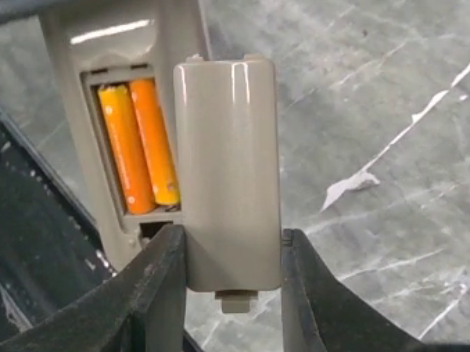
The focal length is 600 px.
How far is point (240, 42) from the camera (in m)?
0.334
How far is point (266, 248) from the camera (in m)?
0.143
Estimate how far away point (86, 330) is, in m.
0.082
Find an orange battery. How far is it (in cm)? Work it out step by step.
Pixel: (117, 107)
Edges: (111, 86), (142, 212)
Span in the image = sqrt((142 - 111)^2 + (212 - 86)^2) = 130 px
True span: about 4.1 cm
Depth = focal length * true span / span in the image = 600 * 4.1 / 130 = 18.9 cm
